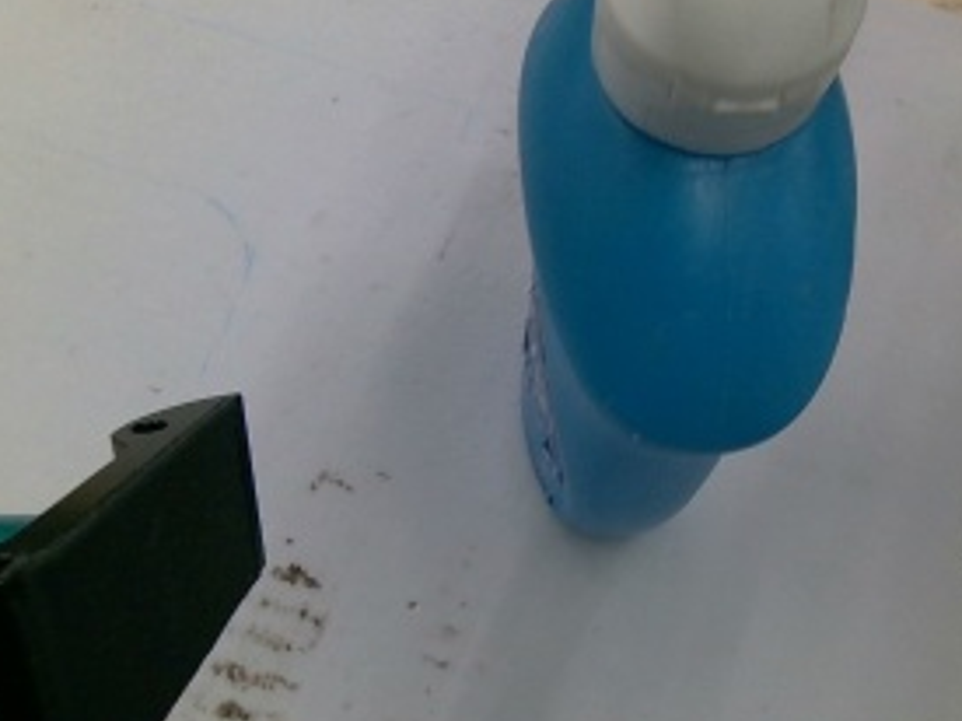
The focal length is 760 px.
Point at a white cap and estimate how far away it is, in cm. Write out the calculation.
Position in the image: (715, 54)
Endpoints: (599, 70), (834, 70)
Span in the image = 834 - 599 = 235 px
Actual span: about 2.8 cm
Distance = focal length * actual span / span in the image = 760 * 2.8 / 235 = 9.1 cm
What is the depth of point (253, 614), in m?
0.244
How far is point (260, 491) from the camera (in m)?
0.255
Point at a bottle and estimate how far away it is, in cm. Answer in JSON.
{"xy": [687, 134], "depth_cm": 9.4}
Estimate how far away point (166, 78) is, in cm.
29.9
